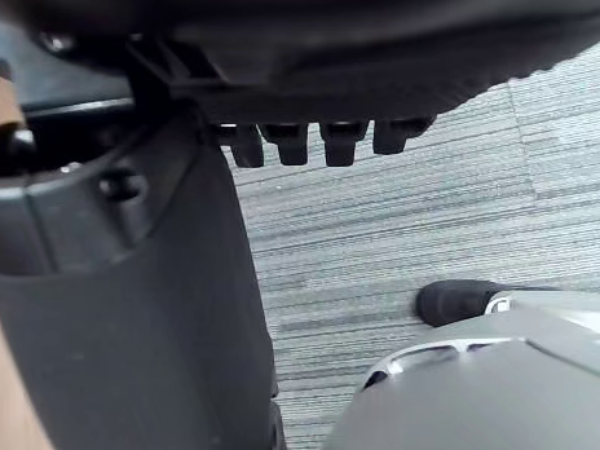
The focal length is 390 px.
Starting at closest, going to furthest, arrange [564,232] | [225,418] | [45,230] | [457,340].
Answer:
[45,230] → [225,418] → [457,340] → [564,232]

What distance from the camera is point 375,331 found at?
1.813ft

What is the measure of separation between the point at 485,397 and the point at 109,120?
0.258ft

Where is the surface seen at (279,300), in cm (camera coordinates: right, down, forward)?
(-3.0, 11.2, 58.9)

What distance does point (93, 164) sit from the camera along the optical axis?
47 millimetres

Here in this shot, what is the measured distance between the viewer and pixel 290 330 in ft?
1.90

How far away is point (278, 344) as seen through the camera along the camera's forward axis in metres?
0.58

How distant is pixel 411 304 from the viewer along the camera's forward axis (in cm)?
54.7

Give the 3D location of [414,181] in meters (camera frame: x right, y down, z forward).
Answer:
(0.167, -0.064, 0.570)

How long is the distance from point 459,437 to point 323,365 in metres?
0.52

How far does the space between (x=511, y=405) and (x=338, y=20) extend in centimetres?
6.9

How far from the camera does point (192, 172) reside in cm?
6.4

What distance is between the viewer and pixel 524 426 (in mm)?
65

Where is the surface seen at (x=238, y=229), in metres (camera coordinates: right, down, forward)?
(-0.013, 0.001, 0.082)

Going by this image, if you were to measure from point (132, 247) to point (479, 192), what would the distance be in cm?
56.8

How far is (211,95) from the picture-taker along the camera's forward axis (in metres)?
0.07

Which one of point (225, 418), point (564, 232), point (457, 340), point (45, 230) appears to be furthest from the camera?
point (564, 232)

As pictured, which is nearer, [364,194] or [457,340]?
[457,340]

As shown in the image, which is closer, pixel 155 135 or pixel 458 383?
pixel 155 135

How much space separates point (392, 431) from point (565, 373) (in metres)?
0.03

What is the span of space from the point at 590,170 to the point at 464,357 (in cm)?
56.6

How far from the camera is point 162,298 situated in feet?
0.18
